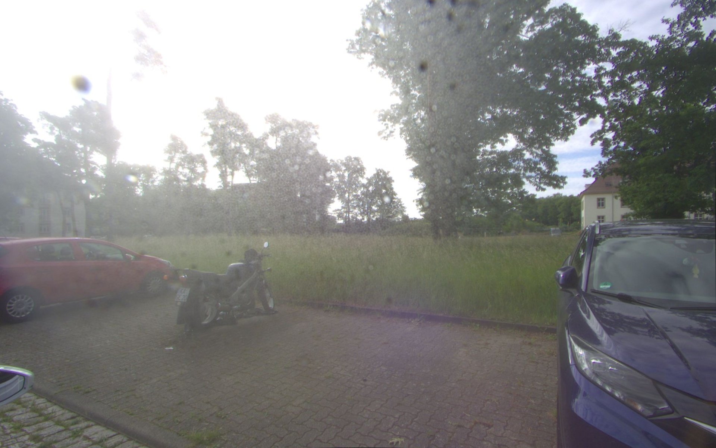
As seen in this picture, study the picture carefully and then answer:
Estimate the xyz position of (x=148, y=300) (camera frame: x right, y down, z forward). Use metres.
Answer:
(-4.76, 1.52, 8.31)

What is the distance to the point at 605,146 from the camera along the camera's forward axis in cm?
4246

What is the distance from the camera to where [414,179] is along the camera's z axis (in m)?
30.1

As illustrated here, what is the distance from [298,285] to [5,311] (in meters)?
5.21

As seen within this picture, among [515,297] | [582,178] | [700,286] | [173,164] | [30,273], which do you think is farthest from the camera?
[173,164]

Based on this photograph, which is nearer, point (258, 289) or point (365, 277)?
point (258, 289)

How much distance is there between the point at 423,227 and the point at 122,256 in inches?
2893

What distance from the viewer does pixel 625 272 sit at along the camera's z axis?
11.9ft

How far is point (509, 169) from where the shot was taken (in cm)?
2697

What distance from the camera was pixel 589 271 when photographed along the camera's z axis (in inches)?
110

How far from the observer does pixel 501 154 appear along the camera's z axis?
29162 millimetres

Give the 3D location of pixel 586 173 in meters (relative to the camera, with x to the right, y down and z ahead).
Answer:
(27.18, -6.53, 43.71)

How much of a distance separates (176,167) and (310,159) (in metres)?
38.0

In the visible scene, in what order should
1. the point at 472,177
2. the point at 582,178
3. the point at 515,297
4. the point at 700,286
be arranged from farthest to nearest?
the point at 582,178 > the point at 472,177 > the point at 515,297 > the point at 700,286

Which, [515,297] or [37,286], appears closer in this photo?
[515,297]

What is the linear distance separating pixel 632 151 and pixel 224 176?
54185 millimetres

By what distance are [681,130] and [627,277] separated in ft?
65.6

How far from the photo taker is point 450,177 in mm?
21545

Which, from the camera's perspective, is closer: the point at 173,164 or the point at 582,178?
the point at 582,178

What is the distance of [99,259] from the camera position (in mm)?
7800

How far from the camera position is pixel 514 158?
86.9ft

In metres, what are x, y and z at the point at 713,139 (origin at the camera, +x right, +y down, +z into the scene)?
(14.25, -3.51, 14.67)

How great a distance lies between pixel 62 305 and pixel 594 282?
9808mm
